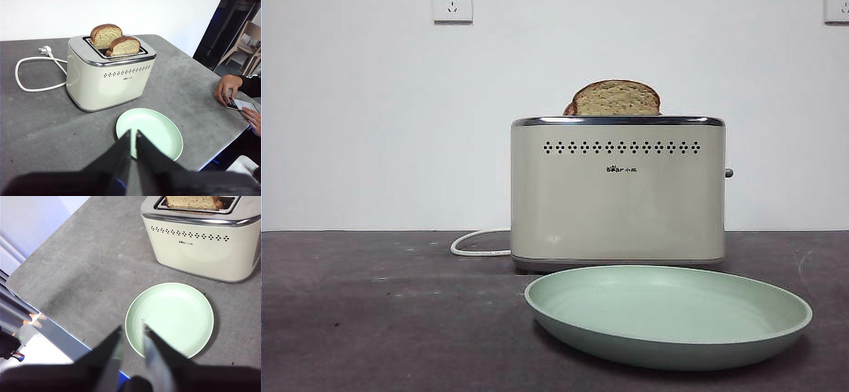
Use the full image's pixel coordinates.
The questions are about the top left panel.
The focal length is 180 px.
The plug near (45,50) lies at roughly 71.4 cm from the camera.
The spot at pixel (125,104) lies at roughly 62.9 cm from the camera.
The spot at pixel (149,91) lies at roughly 73.3 cm from the camera.
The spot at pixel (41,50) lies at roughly 71.4 cm from the camera.
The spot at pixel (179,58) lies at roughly 105.8 cm from the camera.
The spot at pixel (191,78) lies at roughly 90.6 cm from the camera.
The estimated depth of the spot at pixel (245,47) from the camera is 296.7 cm.
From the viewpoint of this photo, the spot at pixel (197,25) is 154.2 cm away.
